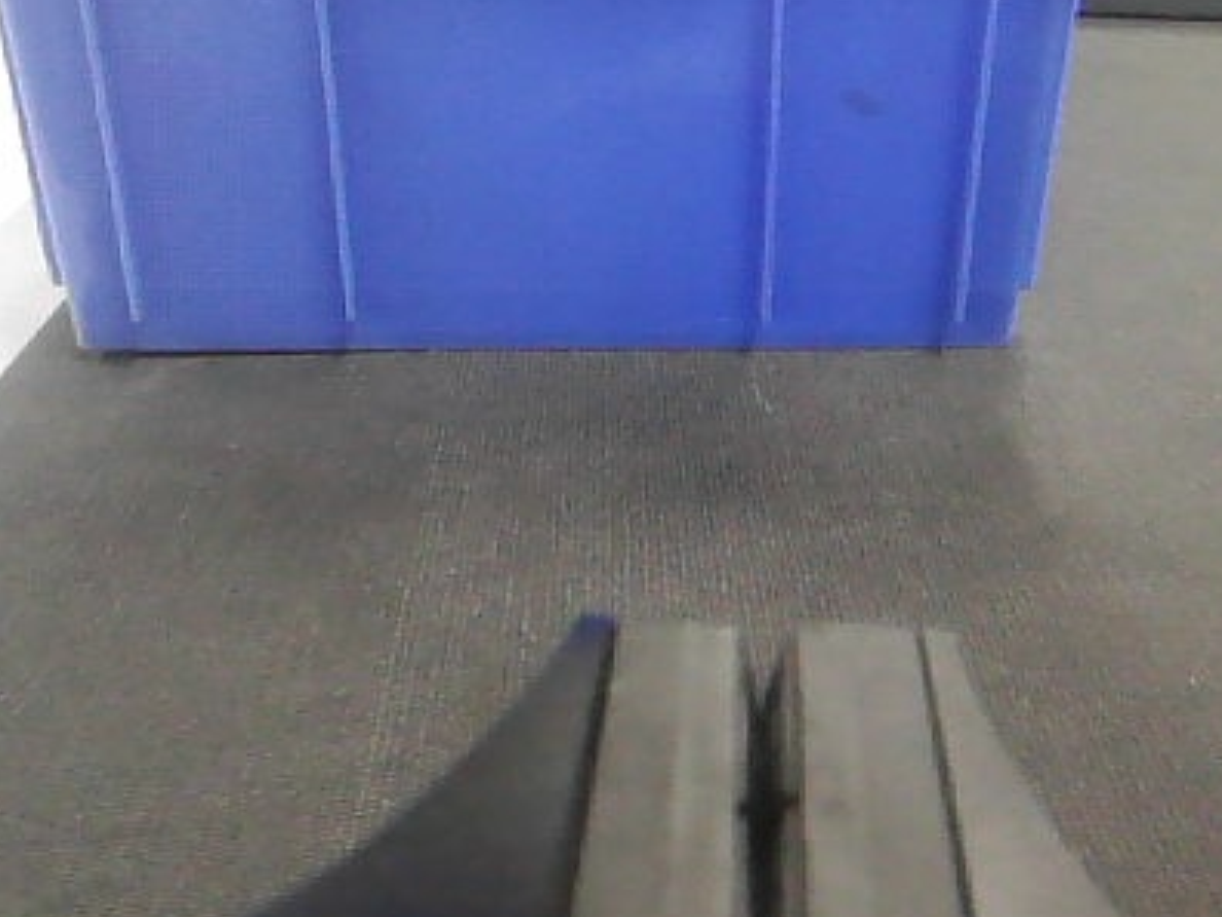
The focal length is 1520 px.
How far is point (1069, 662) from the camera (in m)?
0.359
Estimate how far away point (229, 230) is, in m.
0.470
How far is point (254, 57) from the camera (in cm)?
44.4
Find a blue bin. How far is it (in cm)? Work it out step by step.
Location: (523, 69)
Edge pixels: (3, 43), (1071, 34)
Size in pixels = √((1071 − 3)² + (43 − 34)²) = 1068 px
Physical size ≈ 31.5 cm
Depth = focal length × physical size / size in pixels = 1520 × 31.5 / 1068 = 44.8 cm
